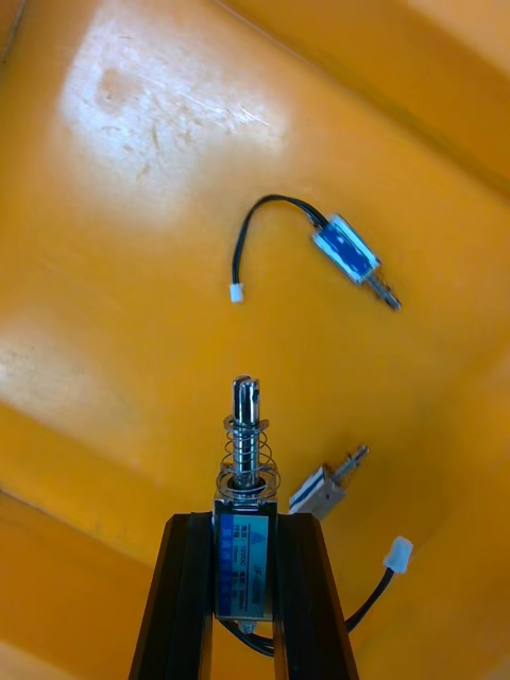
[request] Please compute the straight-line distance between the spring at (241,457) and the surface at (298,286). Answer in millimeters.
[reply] 120 millimeters
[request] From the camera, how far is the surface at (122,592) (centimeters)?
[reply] 22.6 centimeters
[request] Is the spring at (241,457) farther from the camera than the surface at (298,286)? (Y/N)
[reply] N
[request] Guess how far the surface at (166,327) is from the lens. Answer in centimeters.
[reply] 20.6 centimeters
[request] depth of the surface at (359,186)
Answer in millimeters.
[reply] 186 millimeters
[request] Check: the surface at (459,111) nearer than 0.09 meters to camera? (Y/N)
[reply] N
